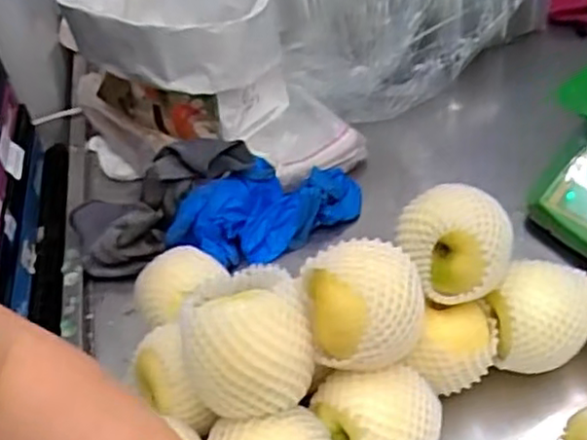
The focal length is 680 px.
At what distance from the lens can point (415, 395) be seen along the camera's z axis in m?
0.48

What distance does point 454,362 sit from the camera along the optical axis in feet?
1.68

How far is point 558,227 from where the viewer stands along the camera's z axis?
0.67 metres

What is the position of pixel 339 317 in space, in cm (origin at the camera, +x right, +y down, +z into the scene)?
(3.0, 6.5, 45.1)

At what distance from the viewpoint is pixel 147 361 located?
527 mm

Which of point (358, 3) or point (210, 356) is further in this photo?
point (358, 3)

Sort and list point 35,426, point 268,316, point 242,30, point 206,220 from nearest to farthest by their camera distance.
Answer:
1. point 35,426
2. point 268,316
3. point 242,30
4. point 206,220

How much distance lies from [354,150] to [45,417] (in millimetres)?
513

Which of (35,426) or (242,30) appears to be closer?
(35,426)

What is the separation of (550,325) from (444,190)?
132 millimetres

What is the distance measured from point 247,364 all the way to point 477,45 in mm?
614

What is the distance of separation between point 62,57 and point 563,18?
74.6 cm

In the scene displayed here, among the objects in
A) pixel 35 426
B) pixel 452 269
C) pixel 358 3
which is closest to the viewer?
pixel 35 426

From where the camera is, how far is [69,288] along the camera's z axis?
0.68 meters

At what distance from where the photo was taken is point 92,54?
30.06 inches

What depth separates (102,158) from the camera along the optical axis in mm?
876

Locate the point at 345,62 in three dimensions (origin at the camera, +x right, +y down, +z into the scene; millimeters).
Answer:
(61, -186, 803)

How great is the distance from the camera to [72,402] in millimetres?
308

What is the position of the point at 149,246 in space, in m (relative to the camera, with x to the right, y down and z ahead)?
(-0.148, 0.028, 0.712)

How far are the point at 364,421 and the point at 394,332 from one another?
6.3 cm

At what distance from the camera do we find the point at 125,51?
70.7 cm

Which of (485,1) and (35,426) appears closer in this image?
(35,426)

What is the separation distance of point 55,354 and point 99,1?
2.121 ft
